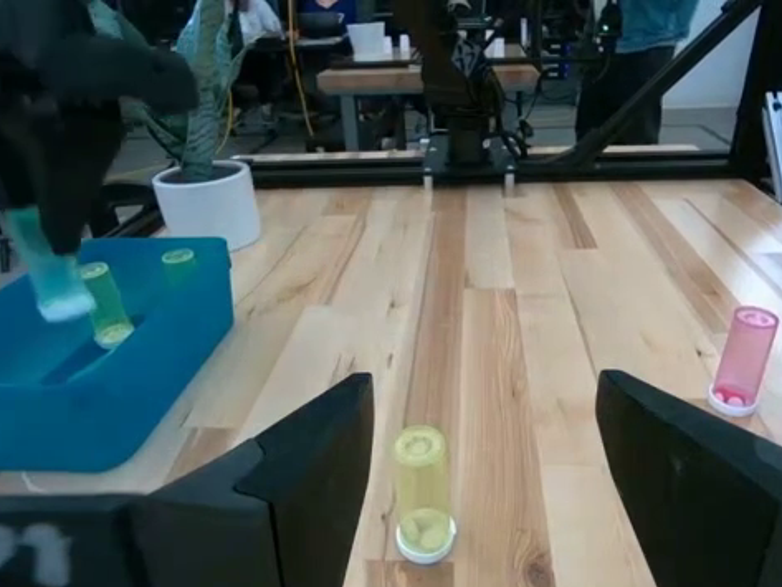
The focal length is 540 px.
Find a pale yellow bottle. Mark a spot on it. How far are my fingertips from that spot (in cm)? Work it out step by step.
Where the fingertips would meet: at (491, 397), depth ≈ 11.0 cm
Pale yellow bottle: at (425, 534), depth ≈ 24.0 cm
Forward = object depth − fingertip depth = 24.0 − 11.0 = 13.0 cm
Right of the fingertips ≈ -1.8 cm
Down from the fingertips ≈ 8.4 cm
Straight-line distance = √(forward² + right² + down²) = √(13.0² + (-1.8)² + 8.4²) = 15.6 cm
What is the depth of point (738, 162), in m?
0.72
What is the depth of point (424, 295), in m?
0.47
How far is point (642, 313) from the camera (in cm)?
43.1
